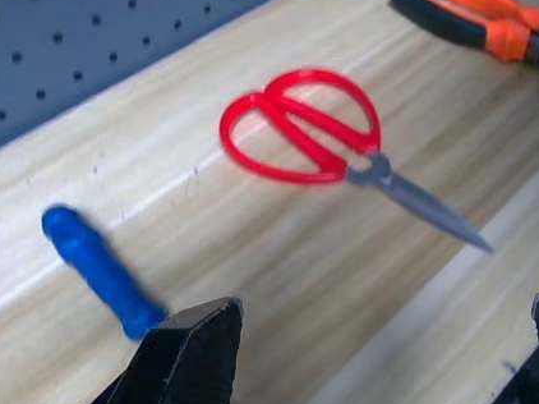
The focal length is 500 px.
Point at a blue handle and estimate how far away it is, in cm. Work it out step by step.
Location: (79, 244)
Edge pixels: (87, 281), (115, 257)
Span in the image = sqrt((115 - 87)**2 + (281 - 257)**2) = 37 px
Physical span ~ 1.6 cm
Depth = focal length * physical span / span in the image = 500 * 1.6 / 37 = 21.6 cm
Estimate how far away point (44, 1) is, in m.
0.276
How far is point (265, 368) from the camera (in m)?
0.214
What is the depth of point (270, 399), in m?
0.207
